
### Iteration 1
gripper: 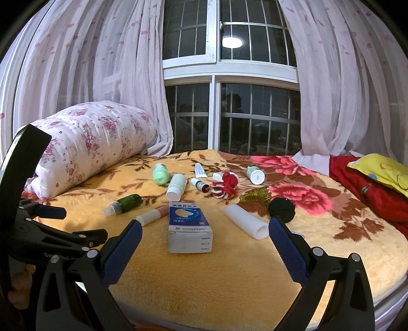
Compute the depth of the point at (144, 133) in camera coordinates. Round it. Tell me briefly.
68 centimetres.
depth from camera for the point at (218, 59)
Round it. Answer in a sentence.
It's roughly 58 centimetres from the lens.
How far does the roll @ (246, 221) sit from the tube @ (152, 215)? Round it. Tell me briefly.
Looks like 15 centimetres.
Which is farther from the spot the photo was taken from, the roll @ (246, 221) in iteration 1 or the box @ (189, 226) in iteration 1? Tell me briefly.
Farther: the roll
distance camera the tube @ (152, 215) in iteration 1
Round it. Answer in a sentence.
It's 25 centimetres away.

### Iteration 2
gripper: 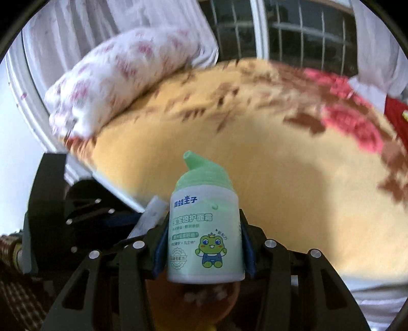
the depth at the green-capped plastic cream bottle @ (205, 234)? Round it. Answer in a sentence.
That's 8 centimetres.

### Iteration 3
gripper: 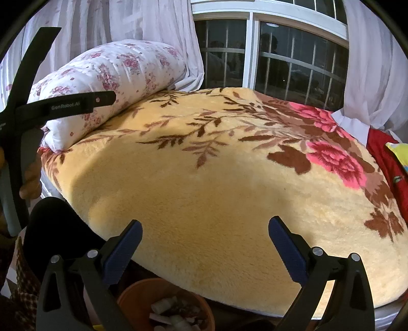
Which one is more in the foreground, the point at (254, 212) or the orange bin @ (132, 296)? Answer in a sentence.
The point at (254, 212) is closest.
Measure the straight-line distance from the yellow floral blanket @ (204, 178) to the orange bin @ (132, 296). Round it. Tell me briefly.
roughly 37 centimetres
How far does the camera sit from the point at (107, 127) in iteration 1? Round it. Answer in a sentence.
The depth is 45 centimetres.
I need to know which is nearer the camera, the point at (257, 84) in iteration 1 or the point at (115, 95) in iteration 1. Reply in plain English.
The point at (257, 84) in iteration 1, by the look of it.
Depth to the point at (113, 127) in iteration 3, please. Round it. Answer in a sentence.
The depth is 40 centimetres.
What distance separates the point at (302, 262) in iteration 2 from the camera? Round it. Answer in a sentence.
Its depth is about 6 centimetres.
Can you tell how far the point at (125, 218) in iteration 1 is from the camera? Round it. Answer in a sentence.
The point at (125, 218) in iteration 1 sits about 25 centimetres away.
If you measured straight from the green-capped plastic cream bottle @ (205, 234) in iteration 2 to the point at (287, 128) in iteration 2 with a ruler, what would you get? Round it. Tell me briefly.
Looks like 28 centimetres.
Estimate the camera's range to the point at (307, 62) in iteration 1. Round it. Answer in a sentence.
That's 43 centimetres.
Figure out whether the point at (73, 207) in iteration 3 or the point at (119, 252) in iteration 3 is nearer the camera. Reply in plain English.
The point at (119, 252) in iteration 3, by the look of it.
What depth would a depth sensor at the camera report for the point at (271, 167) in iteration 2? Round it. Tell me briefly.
18 centimetres or so.
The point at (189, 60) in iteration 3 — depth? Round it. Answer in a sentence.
It's 59 centimetres away.
